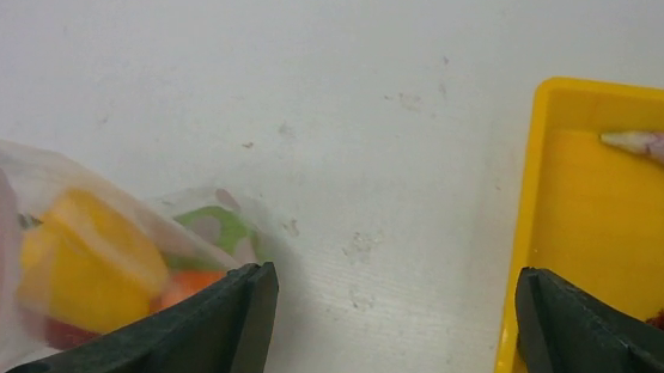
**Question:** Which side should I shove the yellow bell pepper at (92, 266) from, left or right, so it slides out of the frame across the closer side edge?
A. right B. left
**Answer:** A.

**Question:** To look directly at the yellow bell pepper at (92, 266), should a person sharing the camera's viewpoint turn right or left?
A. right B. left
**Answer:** B.

